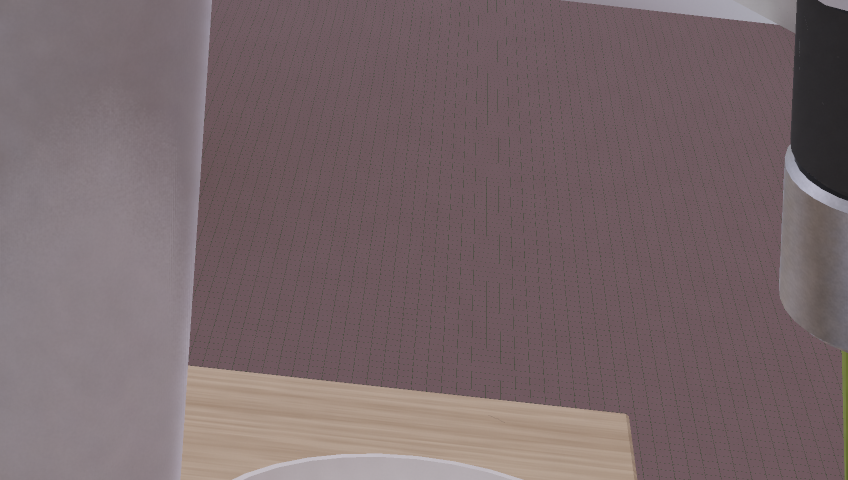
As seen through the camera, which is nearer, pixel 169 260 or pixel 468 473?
pixel 169 260

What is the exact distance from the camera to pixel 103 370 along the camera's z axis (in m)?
0.46

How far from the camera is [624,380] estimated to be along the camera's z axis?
3.33 meters

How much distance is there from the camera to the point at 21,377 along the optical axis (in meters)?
0.45

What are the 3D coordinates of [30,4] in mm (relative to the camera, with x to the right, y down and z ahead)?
(-74, -44, 424)

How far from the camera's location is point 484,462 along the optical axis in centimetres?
104.3

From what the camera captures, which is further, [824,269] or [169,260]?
[824,269]

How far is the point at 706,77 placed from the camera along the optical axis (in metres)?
4.91

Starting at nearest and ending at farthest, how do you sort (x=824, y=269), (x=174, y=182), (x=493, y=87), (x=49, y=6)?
(x=49, y=6) < (x=174, y=182) < (x=824, y=269) < (x=493, y=87)

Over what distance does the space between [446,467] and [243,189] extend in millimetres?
3021

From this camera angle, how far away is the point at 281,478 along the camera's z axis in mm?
908

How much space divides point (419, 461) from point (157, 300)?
47.0 centimetres

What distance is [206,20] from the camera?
0.46 m

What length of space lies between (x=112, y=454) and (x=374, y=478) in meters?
0.46

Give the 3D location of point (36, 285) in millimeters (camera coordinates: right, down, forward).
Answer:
(-76, 9, 446)

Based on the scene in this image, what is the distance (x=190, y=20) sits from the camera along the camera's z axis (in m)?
0.45

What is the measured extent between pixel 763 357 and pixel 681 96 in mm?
1363

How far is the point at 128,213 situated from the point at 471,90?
4186 millimetres

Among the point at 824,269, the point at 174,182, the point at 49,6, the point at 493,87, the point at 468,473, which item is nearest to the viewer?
the point at 49,6

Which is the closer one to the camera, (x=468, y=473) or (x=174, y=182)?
(x=174, y=182)

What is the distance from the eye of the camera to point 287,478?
90.9 cm

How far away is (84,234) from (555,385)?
286.4cm

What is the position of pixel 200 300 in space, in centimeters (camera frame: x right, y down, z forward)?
(-34.0, 9.2, 344.3)
